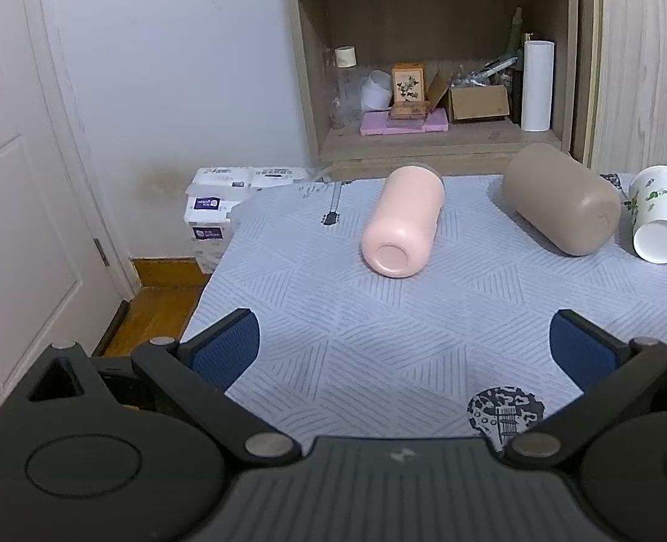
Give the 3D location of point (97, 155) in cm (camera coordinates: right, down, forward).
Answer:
(-76.0, -33.5, 127.4)

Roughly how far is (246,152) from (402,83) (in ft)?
1.670

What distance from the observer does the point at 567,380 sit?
271mm

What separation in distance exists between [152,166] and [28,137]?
40.5 centimetres

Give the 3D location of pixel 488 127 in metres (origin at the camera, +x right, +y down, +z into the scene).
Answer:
(0.297, -0.275, 0.810)

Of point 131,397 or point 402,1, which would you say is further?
point 402,1

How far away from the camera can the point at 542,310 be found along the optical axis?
12.85 inches

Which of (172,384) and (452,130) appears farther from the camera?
(452,130)

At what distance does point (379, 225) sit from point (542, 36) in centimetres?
66.3

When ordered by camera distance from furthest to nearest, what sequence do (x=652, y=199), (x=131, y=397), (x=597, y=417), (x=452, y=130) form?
(x=452, y=130) → (x=652, y=199) → (x=131, y=397) → (x=597, y=417)

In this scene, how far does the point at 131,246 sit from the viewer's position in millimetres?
1483

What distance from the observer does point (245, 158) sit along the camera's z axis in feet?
3.990

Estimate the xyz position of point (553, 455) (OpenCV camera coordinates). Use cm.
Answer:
(3.1, 2.8, 5.8)

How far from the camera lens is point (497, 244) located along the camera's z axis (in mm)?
399

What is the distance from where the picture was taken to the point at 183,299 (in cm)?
152.0

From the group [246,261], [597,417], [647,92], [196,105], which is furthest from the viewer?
[196,105]

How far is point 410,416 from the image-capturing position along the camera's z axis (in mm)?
275

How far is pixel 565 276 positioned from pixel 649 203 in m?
0.105

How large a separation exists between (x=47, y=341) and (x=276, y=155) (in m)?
0.862

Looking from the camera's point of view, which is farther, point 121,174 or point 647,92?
point 121,174

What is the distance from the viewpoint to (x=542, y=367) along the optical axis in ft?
0.936

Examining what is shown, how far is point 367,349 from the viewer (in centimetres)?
32.6

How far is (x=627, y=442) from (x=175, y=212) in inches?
56.51
